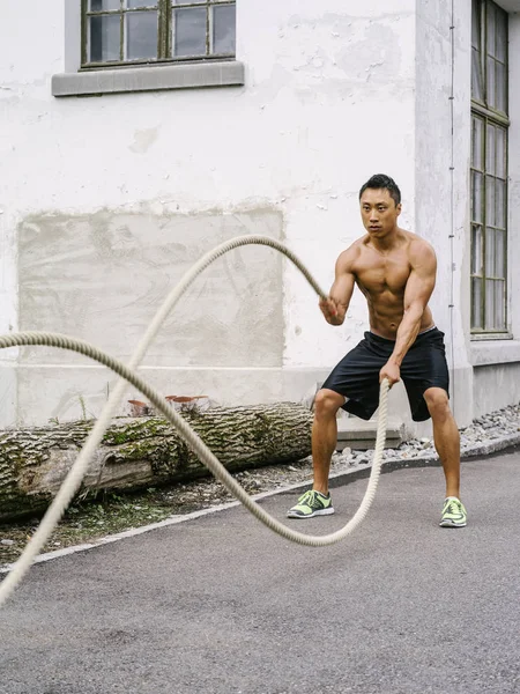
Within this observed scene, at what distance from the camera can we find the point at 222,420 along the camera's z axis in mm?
8031

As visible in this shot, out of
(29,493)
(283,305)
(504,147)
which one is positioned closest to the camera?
(29,493)

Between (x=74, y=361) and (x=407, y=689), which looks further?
(x=74, y=361)

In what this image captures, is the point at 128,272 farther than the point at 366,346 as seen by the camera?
Yes

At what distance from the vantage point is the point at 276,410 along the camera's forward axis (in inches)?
343

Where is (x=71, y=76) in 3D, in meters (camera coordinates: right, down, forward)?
(-1.71, -2.45, 10.32)

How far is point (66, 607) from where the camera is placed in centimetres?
448

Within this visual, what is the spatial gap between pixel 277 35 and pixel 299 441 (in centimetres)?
369

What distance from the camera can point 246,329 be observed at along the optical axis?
1000cm

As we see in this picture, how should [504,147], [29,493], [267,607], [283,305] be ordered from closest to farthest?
[267,607]
[29,493]
[283,305]
[504,147]

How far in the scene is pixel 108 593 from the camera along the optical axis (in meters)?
4.71

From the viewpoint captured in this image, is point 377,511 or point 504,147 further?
point 504,147

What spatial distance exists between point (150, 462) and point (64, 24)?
5.10 metres

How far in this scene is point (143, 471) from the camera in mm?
7020

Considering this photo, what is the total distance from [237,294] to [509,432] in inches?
117

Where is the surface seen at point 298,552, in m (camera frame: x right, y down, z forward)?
(0.19, 1.00, 5.57)

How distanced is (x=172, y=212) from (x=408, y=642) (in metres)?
6.70

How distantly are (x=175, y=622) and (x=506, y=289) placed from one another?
29.4 ft

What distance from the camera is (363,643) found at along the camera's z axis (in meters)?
3.97

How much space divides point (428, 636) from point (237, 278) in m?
6.24

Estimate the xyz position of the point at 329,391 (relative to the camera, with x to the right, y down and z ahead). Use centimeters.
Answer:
(40, 26, 656)

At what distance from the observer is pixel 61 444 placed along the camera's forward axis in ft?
21.3

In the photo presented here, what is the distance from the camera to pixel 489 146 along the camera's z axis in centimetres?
1202
